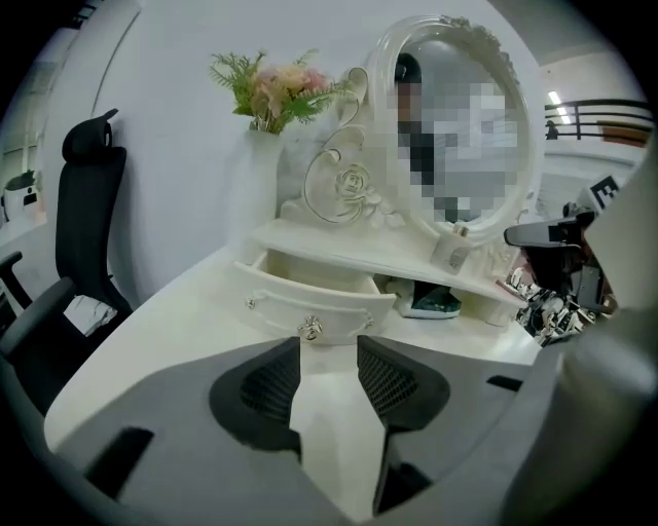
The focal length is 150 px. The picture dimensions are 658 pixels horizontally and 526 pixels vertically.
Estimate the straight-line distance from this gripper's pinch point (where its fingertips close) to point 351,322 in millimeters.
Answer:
52

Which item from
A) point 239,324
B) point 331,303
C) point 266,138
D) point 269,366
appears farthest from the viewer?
point 266,138

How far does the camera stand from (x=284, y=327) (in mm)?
164

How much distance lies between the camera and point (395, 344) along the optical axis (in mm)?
82

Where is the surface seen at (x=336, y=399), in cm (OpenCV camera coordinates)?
(0.8, 13.7, 12.5)

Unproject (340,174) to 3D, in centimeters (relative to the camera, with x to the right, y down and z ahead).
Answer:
(2.1, -15.6, 25.5)

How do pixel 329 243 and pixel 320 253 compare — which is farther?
pixel 329 243

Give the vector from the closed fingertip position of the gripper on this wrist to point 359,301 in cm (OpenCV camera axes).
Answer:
(2.2, -1.4, 3.9)

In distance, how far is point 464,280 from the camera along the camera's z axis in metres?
0.25

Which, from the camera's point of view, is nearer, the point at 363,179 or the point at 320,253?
the point at 320,253

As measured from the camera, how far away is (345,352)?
6.82 inches

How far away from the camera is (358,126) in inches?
8.78

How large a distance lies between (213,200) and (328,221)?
25.9cm

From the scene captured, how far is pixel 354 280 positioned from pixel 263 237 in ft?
0.45

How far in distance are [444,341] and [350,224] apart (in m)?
0.28

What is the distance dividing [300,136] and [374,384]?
384 mm

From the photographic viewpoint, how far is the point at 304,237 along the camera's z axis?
0.762ft

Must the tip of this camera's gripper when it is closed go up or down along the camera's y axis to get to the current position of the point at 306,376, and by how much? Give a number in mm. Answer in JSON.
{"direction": "down", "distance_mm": 68}

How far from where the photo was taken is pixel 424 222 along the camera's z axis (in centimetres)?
29.1

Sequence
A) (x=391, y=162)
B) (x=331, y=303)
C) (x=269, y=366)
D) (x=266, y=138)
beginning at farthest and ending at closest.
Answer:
(x=391, y=162), (x=266, y=138), (x=331, y=303), (x=269, y=366)

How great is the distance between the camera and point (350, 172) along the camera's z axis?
25.2 centimetres

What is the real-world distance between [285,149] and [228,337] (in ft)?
1.13

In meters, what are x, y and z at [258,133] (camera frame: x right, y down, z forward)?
(-0.114, -0.209, 0.196)

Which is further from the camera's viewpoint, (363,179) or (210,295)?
(363,179)

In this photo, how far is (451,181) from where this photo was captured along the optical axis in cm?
30.0

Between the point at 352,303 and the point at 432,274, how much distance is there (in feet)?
0.54

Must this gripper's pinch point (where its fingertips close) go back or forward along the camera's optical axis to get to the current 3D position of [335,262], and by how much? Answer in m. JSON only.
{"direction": "forward", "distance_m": 0.075}
